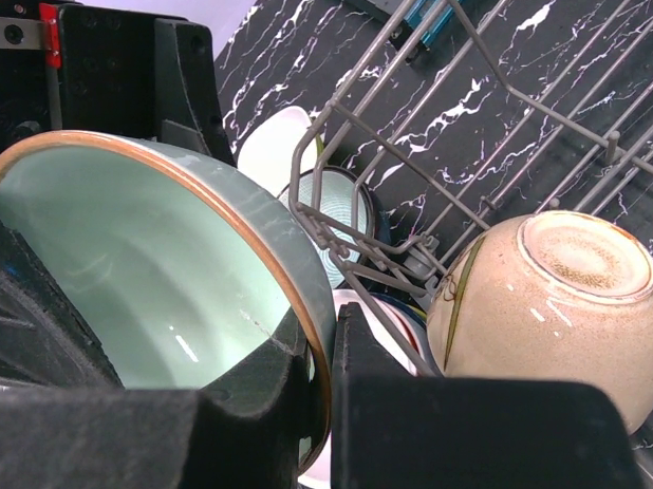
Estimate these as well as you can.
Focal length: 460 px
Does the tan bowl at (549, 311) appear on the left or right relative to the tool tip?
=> right
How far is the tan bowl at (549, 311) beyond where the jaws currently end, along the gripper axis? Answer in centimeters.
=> 1.8
